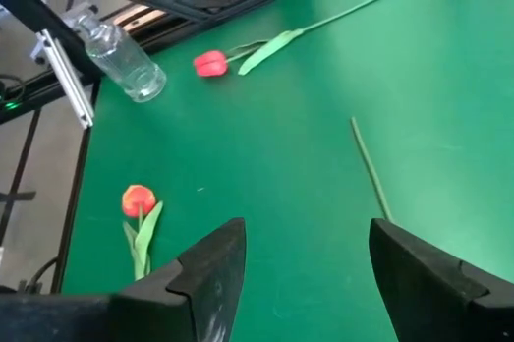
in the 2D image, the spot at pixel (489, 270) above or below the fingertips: below
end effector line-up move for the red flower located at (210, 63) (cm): 10 left, 5 up
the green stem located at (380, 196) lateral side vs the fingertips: right
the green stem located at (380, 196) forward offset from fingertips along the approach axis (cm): 17
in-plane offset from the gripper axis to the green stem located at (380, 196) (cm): 8 right, 6 down
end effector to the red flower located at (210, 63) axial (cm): 36
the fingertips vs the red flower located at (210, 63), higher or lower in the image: lower
